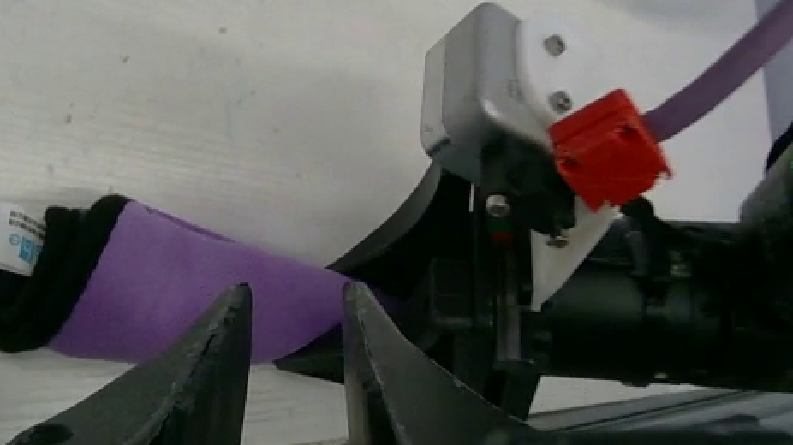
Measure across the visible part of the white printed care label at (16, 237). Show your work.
Physical size ≈ 2.1 cm
Edge pixels: (8, 268), (24, 211)
Apparent size = √((24 − 8)² + (268 − 211)²) = 59 px
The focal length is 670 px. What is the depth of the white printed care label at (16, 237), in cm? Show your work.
Distance = focal length × physical size / apparent size = 670 × 2.1 / 59 = 23.8 cm
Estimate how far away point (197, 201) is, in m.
0.29
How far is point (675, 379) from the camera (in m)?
0.21
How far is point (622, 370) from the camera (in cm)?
21.3
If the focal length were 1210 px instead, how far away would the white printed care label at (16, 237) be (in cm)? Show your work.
Distance = focal length × physical size / apparent size = 1210 × 2.1 / 59 = 43.1 cm
